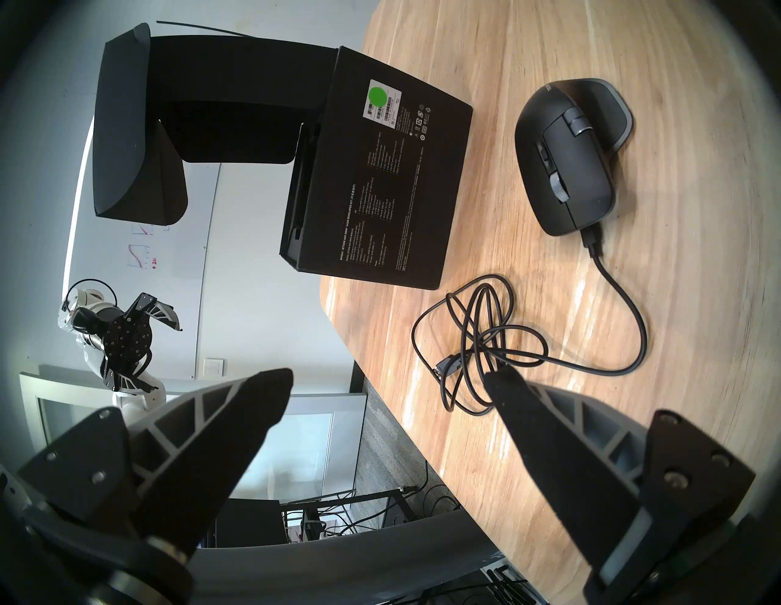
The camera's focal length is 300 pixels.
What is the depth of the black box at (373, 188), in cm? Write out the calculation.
True span ≈ 20.7 cm
Opposite edges: (356, 278), (397, 69)
Apparent span = sqrt((397 - 356)^2 + (278 - 69)^2) = 213 px
Distance = focal length * true span / apparent span = 300 * 20.7 / 213 = 29.2 cm
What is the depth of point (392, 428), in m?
1.900
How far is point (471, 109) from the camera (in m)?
0.307
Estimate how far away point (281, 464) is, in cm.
214.4
